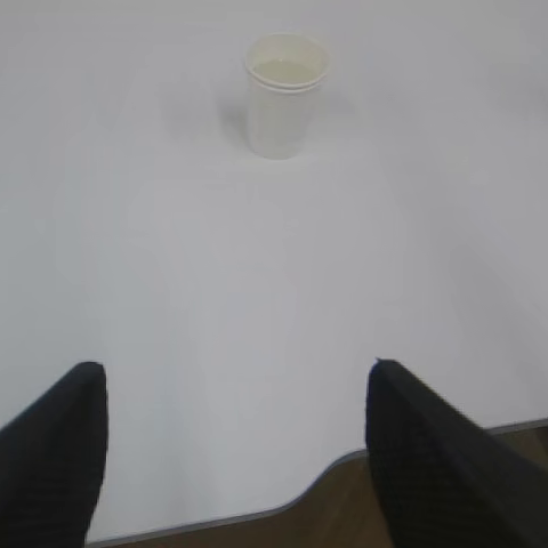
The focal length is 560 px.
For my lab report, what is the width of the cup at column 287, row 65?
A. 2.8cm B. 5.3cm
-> B.
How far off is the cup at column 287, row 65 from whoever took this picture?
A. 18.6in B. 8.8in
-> A.
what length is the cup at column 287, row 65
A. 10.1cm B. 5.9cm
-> A.
